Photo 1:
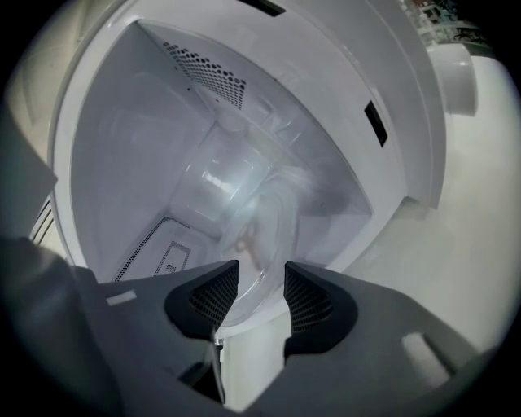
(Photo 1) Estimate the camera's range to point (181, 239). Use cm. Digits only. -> 28.2
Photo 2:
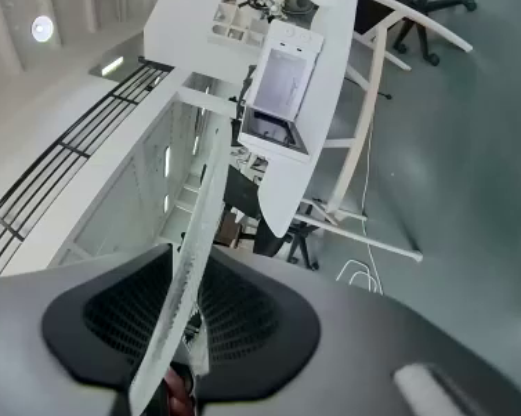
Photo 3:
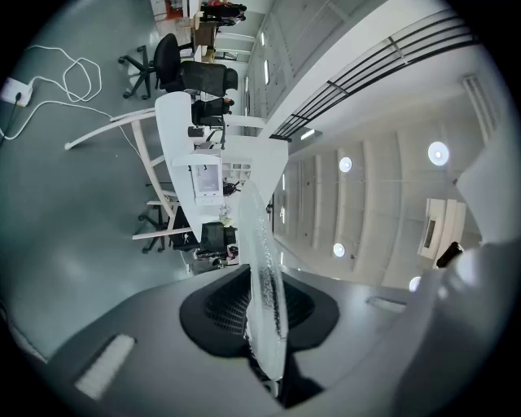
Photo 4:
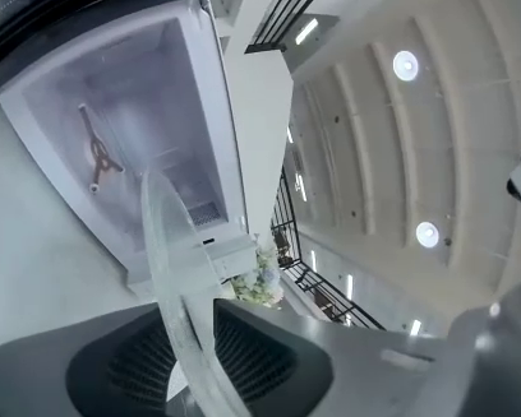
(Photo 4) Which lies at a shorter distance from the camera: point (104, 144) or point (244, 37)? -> point (104, 144)
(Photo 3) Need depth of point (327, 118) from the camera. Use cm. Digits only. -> 323.6
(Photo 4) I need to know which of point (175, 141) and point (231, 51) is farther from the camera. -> point (231, 51)
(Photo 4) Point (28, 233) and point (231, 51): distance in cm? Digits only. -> 423.7
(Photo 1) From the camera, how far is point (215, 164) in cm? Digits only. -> 30.1
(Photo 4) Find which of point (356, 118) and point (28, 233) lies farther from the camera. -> point (356, 118)
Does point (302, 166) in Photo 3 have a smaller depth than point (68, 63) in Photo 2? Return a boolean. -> False
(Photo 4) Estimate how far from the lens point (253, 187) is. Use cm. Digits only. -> 389.0
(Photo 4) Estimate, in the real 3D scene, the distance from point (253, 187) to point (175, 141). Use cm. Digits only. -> 345.5
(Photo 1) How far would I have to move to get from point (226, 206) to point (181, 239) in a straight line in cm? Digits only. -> 15.4
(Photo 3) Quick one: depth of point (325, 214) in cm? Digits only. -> 602.1
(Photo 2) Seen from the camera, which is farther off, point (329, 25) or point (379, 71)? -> point (379, 71)
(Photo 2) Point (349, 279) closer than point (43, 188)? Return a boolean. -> True
